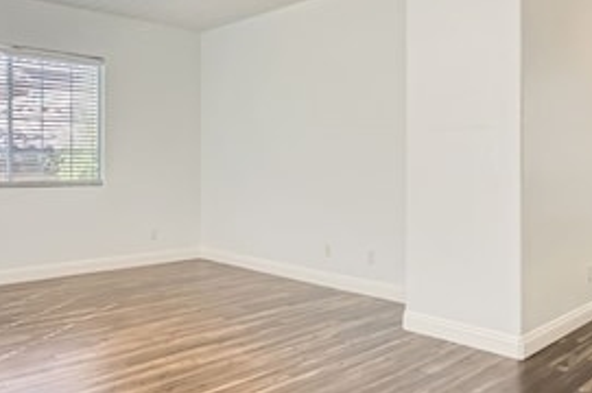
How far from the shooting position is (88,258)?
622cm

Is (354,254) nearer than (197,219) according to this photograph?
Yes

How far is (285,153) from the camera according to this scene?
607cm

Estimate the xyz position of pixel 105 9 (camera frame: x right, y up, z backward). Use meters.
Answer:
(-2.02, 2.01, -6.03)

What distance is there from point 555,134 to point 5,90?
16.4 feet

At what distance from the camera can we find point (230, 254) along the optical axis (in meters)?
6.78

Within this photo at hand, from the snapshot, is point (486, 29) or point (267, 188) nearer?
point (486, 29)

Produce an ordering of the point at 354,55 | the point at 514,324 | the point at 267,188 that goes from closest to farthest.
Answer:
1. the point at 514,324
2. the point at 354,55
3. the point at 267,188

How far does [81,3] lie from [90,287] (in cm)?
286

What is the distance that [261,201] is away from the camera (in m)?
6.37

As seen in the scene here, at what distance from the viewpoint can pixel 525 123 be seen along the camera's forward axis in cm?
347

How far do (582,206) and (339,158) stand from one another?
222cm

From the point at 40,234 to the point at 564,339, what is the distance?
16.0 ft

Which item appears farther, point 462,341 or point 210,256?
point 210,256

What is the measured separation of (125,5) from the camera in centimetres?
585

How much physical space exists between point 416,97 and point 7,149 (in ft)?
13.4

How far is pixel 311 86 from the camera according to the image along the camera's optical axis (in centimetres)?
574

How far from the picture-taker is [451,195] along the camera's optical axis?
12.5 ft

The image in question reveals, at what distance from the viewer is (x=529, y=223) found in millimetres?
3542

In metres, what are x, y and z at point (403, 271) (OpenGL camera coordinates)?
(0.94, -0.64, -4.99)

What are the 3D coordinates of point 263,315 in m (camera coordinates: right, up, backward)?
(-0.25, -0.91, -4.52)

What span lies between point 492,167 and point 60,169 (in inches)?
176

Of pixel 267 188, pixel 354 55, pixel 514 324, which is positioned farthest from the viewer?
pixel 267 188
